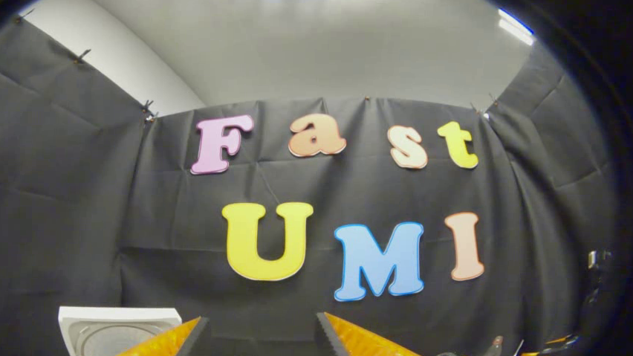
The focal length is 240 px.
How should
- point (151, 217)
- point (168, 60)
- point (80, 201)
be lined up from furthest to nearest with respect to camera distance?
point (168, 60)
point (151, 217)
point (80, 201)

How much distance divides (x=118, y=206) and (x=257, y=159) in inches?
28.18

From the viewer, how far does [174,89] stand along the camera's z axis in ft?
6.995

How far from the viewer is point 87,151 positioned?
0.671 metres

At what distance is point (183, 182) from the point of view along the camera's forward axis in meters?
0.946

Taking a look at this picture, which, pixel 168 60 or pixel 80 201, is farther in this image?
pixel 168 60

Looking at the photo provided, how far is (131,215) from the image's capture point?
0.846m

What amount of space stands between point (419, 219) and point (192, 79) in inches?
112.02

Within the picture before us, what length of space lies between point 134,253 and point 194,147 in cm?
64.7

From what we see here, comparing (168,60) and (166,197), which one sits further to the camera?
(168,60)

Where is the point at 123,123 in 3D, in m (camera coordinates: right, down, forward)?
(-0.970, -0.387, 0.917)

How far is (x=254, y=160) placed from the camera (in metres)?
1.008

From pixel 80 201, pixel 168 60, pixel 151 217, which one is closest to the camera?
pixel 80 201

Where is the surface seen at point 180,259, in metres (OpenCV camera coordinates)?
(-0.536, 0.365, 0.778)

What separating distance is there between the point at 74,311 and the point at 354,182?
3.231 feet

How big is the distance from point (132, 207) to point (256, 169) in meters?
0.645

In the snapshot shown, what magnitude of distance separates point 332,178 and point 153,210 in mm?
810

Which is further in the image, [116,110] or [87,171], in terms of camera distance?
[116,110]

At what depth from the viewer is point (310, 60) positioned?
7.588 feet

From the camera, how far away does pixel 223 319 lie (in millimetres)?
689

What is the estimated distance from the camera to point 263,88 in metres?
2.663

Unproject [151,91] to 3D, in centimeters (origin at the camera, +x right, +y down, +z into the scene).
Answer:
(-148.3, -105.5, 175.3)

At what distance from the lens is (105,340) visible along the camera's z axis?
19.6cm
